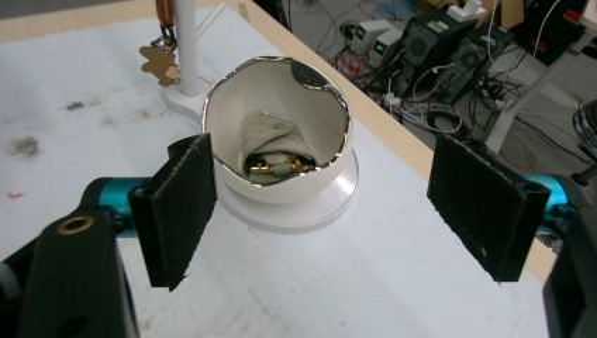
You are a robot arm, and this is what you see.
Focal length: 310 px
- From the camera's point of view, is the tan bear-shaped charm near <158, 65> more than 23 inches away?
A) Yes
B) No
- B
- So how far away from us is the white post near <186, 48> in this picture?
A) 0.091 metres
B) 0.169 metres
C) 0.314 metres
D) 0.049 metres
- C
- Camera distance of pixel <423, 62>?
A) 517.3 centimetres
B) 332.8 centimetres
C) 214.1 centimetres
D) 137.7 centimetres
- D
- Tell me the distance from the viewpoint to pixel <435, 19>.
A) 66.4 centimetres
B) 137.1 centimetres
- B
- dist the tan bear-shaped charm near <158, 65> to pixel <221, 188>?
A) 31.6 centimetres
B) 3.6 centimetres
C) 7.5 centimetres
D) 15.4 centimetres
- D
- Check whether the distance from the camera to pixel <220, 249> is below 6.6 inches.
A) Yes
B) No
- B
